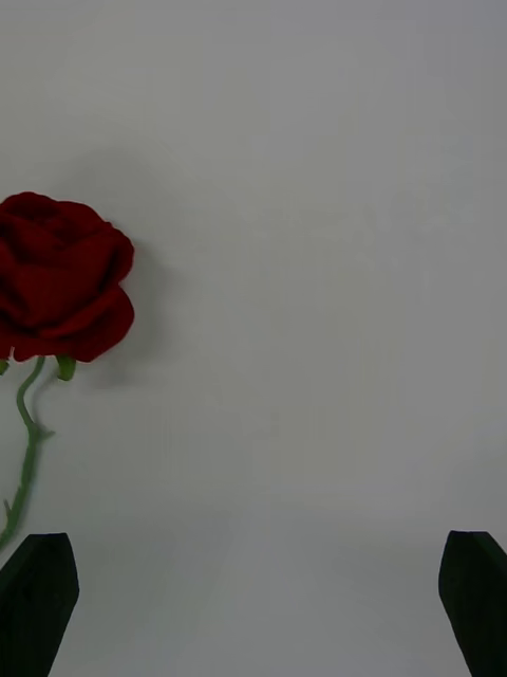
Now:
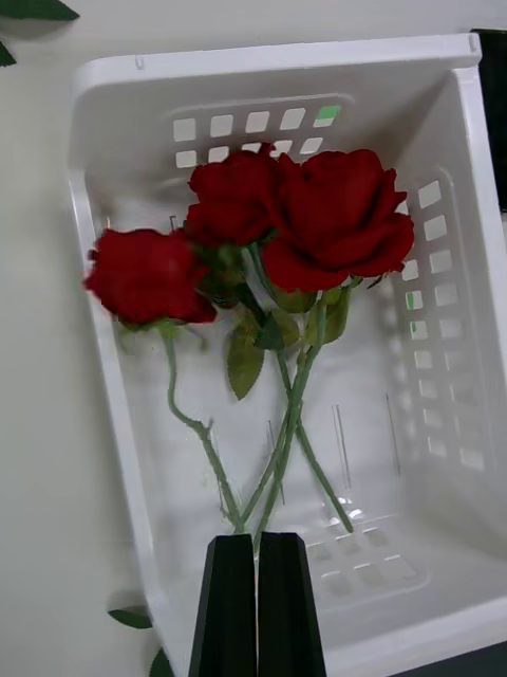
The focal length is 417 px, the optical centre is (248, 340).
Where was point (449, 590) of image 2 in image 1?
out of view
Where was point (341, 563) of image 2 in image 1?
out of view
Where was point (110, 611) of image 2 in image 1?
out of view
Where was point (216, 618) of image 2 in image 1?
on the gripper
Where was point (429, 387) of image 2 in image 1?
out of view
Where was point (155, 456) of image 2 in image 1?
out of view
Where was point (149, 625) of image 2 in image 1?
out of view
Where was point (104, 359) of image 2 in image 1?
out of view
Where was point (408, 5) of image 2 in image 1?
out of view
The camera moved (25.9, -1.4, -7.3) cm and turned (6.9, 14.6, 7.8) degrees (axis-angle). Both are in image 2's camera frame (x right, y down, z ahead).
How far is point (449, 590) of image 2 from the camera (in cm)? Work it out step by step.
Same point in image 1: out of view, so can't triangulate
Depth by eye ~ 27.1 cm
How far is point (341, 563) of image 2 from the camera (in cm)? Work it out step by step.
Same point in image 1: out of view, so can't triangulate
Depth by eye ~ 31.2 cm
